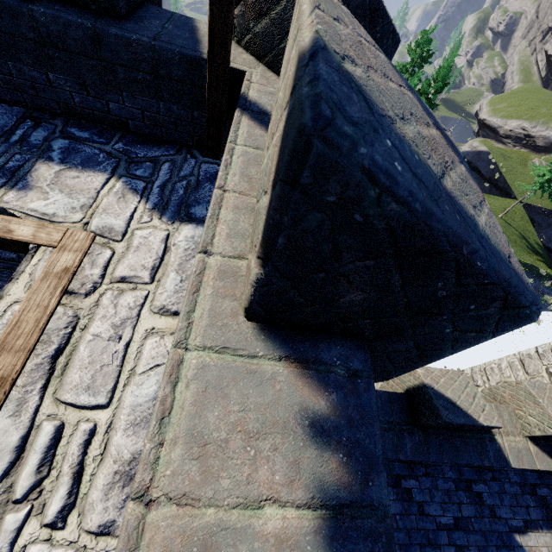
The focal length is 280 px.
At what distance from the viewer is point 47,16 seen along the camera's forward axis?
249 cm

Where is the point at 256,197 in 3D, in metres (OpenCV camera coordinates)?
(-0.13, -0.51, 1.82)

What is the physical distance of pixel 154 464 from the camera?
3.20 ft

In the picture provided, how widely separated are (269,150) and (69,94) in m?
3.13

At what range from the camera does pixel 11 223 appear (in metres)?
2.38

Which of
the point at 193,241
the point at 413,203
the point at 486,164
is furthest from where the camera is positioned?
the point at 486,164

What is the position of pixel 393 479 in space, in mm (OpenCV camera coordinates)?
(3014, 5200, 7066)

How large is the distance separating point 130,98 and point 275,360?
334 centimetres

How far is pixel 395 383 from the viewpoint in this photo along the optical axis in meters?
7.04

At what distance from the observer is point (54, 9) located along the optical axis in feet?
8.27

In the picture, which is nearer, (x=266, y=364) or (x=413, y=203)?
(x=413, y=203)

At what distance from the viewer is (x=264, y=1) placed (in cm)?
257

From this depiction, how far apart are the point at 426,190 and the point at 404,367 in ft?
4.52

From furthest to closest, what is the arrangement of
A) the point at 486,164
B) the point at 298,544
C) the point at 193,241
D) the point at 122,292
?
the point at 486,164, the point at 193,241, the point at 122,292, the point at 298,544

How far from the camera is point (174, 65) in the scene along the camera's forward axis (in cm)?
275

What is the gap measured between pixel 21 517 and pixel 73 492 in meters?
0.25

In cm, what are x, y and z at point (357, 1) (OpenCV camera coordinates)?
(64, -217, 218)

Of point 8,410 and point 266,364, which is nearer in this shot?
point 266,364

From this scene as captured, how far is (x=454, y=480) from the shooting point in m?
7.38

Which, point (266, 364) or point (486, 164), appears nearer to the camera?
point (266, 364)

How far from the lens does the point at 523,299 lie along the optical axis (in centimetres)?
107

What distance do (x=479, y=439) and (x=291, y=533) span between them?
769cm

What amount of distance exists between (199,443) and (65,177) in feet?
10.0
